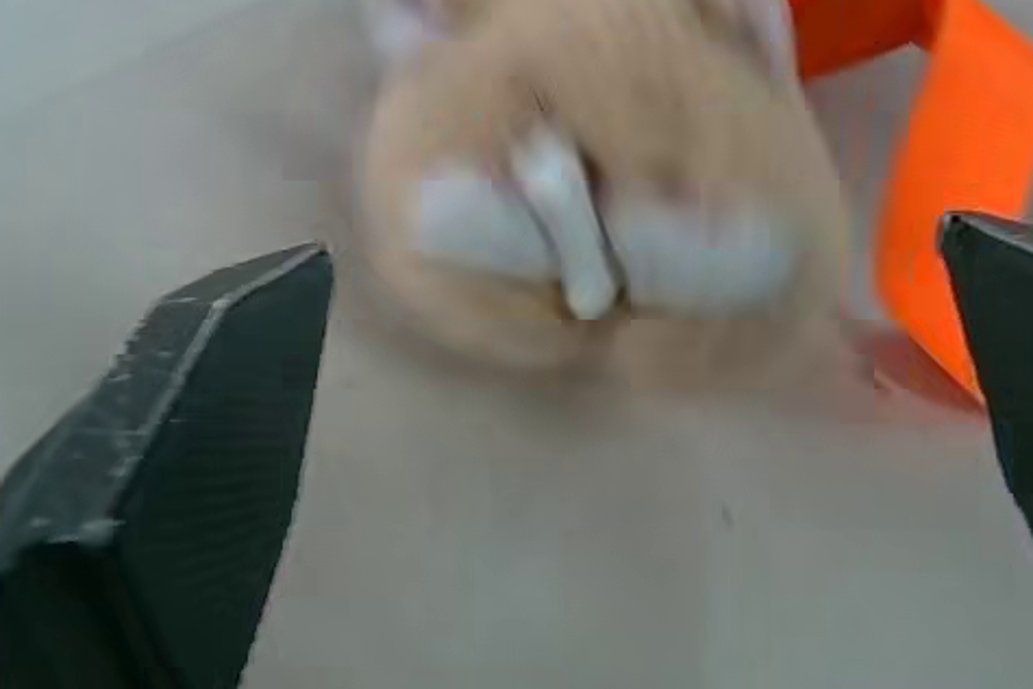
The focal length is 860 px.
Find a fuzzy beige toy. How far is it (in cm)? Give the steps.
Position in the image: (601, 181)
Endpoints: (371, 129), (823, 142)
Span in the image = √((823 − 371)² + (142 − 129)²) = 452 px
Actual span ≈ 7.4 cm
Depth = focal length × actual span / span in the image = 860 × 7.4 / 452 = 14.1 cm
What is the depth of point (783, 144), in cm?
13.6
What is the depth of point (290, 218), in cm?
17.6
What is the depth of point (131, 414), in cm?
6.3
